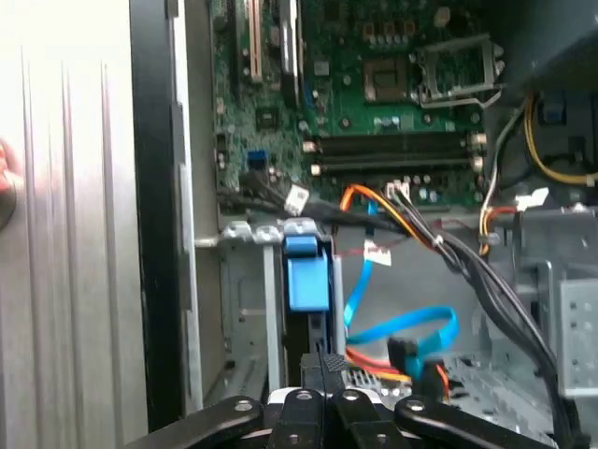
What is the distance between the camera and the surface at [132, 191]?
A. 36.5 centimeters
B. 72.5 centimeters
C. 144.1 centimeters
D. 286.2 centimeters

A. 36.5 centimeters

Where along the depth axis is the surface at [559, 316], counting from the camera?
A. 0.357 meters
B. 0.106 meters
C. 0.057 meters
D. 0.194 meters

D. 0.194 meters

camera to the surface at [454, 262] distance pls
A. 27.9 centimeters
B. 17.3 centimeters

A. 27.9 centimeters

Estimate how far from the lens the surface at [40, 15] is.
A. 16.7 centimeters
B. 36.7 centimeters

B. 36.7 centimeters

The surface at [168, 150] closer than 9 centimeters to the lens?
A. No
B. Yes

A. No

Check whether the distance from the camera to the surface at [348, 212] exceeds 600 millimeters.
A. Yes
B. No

B. No

